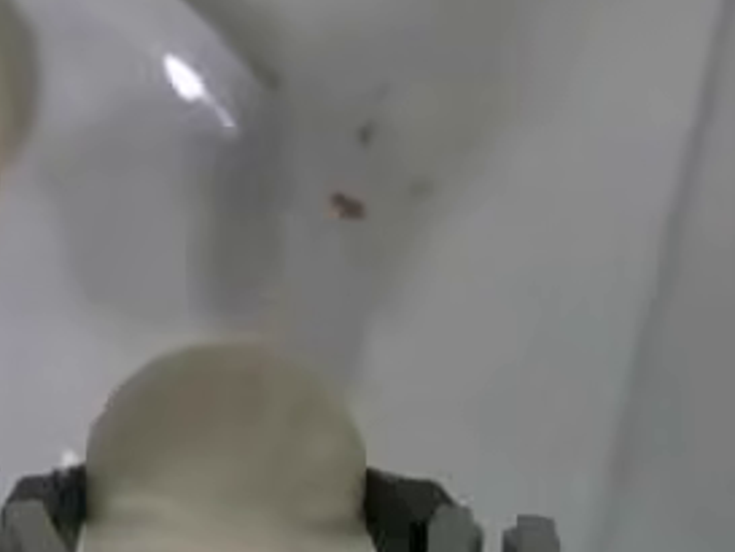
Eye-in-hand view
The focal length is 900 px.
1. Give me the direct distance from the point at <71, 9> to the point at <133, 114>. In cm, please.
4.1 cm.
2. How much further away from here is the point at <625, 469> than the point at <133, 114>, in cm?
10.0 cm.
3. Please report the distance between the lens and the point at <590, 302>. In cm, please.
40.1 cm.
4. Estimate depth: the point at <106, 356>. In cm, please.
31.1 cm.
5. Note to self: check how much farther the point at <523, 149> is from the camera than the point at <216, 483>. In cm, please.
17.7 cm.
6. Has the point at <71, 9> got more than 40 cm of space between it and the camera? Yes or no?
No.
